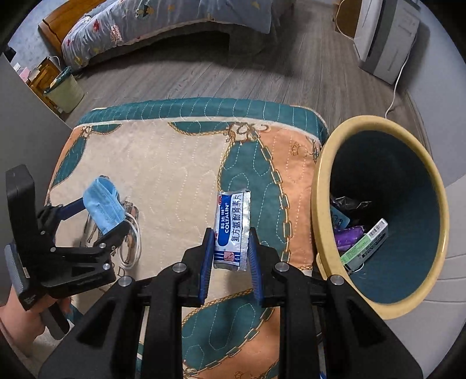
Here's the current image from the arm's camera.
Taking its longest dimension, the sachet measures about 5.3 centimetres.
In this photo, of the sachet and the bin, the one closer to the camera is the sachet.
